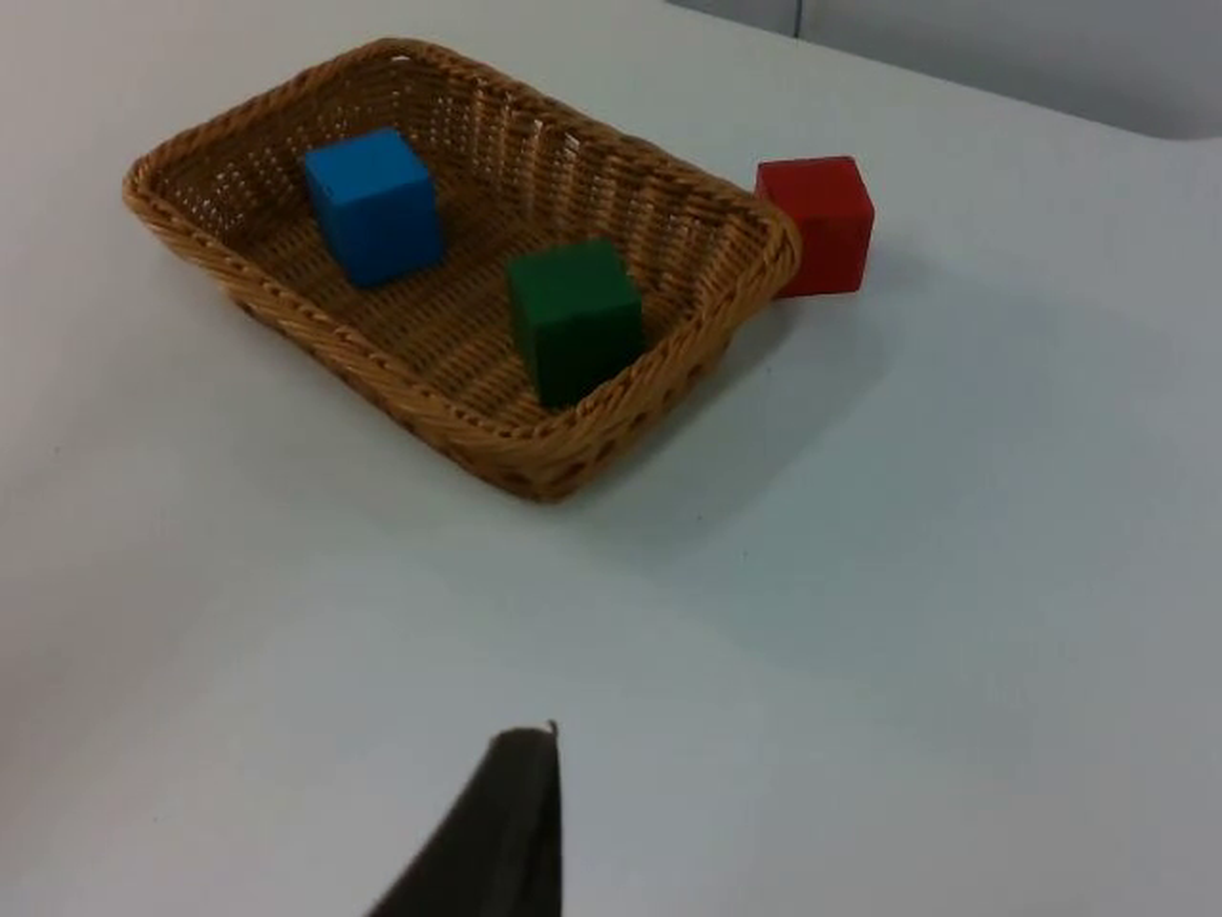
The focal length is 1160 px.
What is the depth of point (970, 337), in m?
0.573
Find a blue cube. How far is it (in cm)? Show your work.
Position in the image: (371, 186)
Endpoints: (355, 139), (397, 275)
Span in the image = sqrt((397 - 355)^2 + (275 - 139)^2) = 142 px
Actual span: about 6.9 cm
Depth = focal length * actual span / span in the image = 1160 * 6.9 / 142 = 56.4 cm
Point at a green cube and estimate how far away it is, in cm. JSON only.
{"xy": [579, 329], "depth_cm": 49.6}
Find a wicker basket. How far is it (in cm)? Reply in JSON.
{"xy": [531, 176], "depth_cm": 61.4}
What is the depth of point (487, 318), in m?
0.573
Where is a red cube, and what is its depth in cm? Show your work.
Position in the image: (821, 191)
Endpoints: (812, 158), (821, 294)
Span in the image = sqrt((821 - 812)^2 + (294 - 158)^2) = 136 px
Actual span: about 6.7 cm
Depth = focal length * actual span / span in the image = 1160 * 6.7 / 136 = 57.1 cm
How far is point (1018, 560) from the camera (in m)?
0.483
